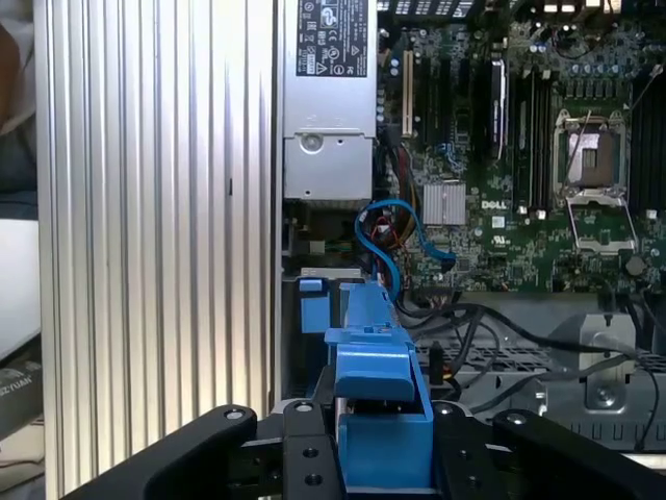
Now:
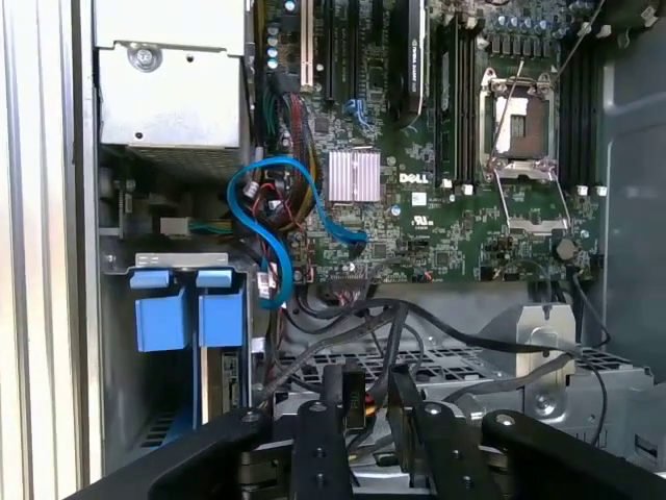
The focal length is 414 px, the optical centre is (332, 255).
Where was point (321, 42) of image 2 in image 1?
[418, 97]
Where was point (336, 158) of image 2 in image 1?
[429, 190]
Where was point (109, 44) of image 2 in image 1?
[291, 135]
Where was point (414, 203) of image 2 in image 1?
[494, 225]
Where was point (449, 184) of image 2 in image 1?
[524, 211]
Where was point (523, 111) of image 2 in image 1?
[595, 145]
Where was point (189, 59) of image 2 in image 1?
[340, 141]
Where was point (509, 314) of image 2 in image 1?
[575, 320]
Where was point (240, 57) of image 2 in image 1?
[373, 138]
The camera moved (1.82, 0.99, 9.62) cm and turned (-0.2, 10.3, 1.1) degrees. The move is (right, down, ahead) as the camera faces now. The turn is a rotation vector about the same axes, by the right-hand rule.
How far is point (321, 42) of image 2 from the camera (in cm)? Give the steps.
Same point in image 1: (418, 97)
Lens distortion: small
Corrected for the turn = (418, 97) rotated by (0.2, -10.3, -1.1) degrees = (339, 98)
Parallax in y = 98 - 42 = 56 px
Pixels from centre = 98 - 255 = -157 px
Depth = (focal length * move down - pixels from centre * move ahead) / parallax = (414 * 0.99 - (-157) * 9.62) / 56 = (409.86 - (-1510.34)) / 56 = 1920.2 / 56 = 34.3 cm
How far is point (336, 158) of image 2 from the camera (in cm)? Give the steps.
Same point in image 1: (429, 190)
Lens distortion: small
Corrected for the turn = (429, 190) rotated by (0.2, -10.3, -1.1) degrees = (352, 189)
Parallax in y = 189 - 158 = 31 px
Pixels from centre = 189 - 255 = -66 px
Depth = (focal length * move down - pixels from centre * move ahead) / parallax = (414 * 0.99 - (-66) * 9.62) / 31 = (409.86 - (-634.92)) / 31 = 1044.78 / 31 = 33.7 cm
